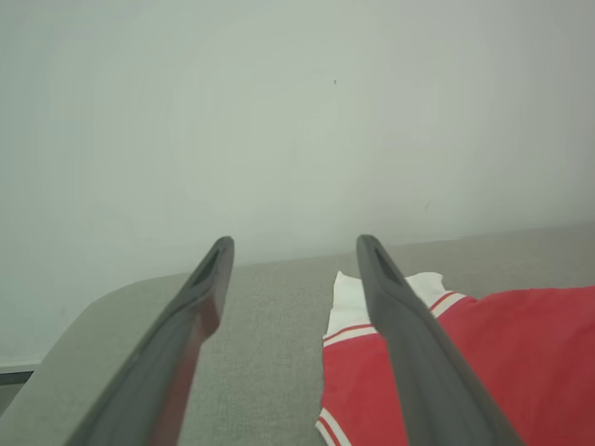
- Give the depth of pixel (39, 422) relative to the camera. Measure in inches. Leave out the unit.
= 10.3
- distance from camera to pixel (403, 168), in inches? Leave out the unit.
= 22.7
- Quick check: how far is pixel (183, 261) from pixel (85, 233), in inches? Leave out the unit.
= 7.3
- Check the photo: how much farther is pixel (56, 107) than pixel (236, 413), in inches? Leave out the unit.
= 8.8
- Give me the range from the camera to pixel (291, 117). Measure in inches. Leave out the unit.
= 20.2
